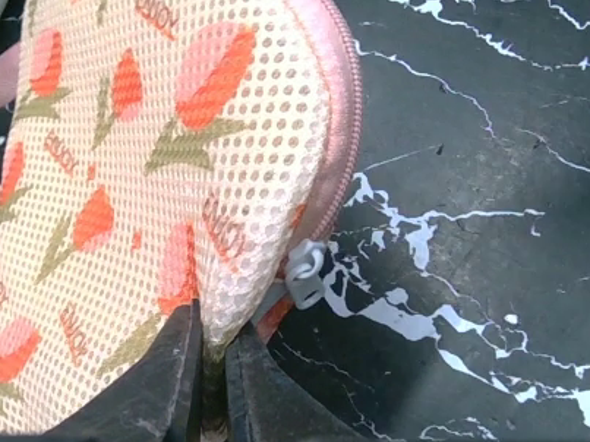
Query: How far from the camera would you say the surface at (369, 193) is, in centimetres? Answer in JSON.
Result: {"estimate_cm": 27.7}
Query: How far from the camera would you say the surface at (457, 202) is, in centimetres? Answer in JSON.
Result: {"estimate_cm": 26.7}
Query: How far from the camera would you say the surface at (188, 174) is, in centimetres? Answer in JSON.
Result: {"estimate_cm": 14.0}
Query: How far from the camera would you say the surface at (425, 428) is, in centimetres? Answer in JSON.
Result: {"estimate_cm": 24.5}
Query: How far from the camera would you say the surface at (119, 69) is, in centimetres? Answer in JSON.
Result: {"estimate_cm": 16.6}
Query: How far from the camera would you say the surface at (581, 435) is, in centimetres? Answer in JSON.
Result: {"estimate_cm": 23.3}
